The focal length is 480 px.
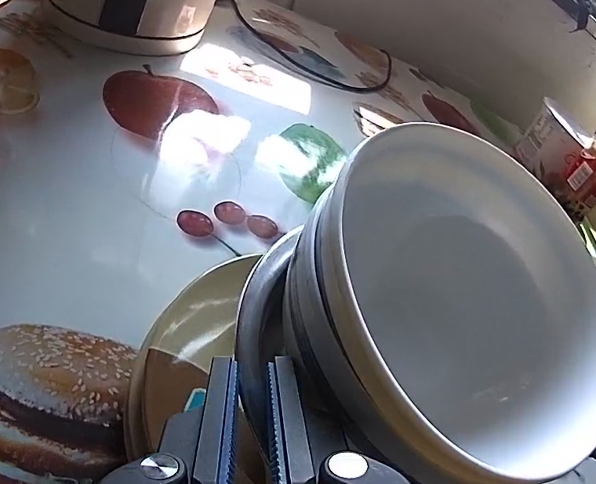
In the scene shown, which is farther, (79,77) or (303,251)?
(79,77)

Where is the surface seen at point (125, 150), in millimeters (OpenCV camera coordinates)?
(-100, -54, 266)

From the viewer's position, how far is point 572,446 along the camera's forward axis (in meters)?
0.11

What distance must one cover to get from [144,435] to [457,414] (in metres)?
0.10

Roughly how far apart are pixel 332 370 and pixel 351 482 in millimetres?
31

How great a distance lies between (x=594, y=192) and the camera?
49.1 cm

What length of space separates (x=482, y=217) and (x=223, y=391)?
111 mm

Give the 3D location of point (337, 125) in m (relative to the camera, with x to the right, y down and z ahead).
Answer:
(0.034, -0.098, 0.400)

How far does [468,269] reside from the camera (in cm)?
16.3

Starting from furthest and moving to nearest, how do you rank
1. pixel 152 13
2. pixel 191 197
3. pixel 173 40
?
1. pixel 173 40
2. pixel 152 13
3. pixel 191 197

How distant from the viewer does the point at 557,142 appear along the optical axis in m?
0.54

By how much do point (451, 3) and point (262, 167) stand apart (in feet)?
1.49

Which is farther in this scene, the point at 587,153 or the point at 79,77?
the point at 587,153

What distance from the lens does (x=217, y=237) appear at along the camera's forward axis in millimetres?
257

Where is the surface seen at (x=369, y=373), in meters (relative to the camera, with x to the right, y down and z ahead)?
(0.015, 0.027, 0.094)

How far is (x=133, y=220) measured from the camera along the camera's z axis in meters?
0.24

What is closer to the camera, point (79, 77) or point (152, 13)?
point (79, 77)

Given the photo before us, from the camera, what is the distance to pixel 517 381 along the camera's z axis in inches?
5.85

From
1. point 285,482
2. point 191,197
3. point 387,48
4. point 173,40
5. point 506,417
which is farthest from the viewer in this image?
point 387,48

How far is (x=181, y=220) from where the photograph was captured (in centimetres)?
25.3

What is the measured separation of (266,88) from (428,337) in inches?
11.36

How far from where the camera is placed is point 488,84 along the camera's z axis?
26.41 inches

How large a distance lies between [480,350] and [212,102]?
25.8 cm
